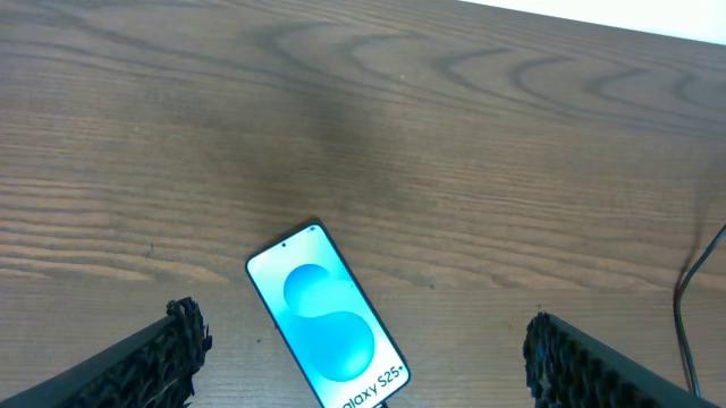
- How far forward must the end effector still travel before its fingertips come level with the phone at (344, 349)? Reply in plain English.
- Along the tool axis, the phone sits beyond the tool tip by 15 centimeters.
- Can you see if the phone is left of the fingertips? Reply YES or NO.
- YES
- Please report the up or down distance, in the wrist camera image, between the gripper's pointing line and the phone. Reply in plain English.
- In the end effector frame, the vertical misalignment between the approach axis and the phone is 17 centimeters down.
